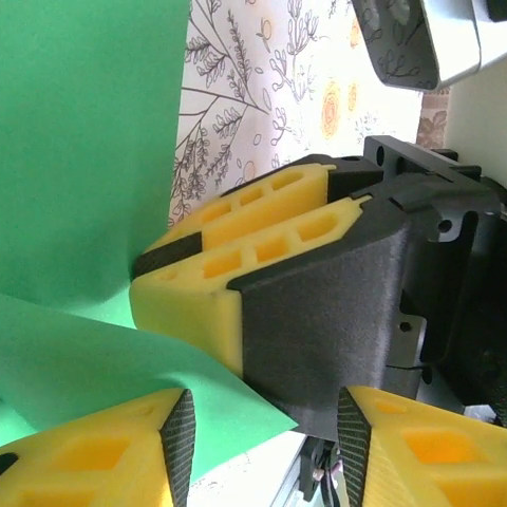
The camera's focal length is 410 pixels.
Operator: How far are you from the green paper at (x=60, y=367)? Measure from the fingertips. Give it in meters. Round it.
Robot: 0.04 m.
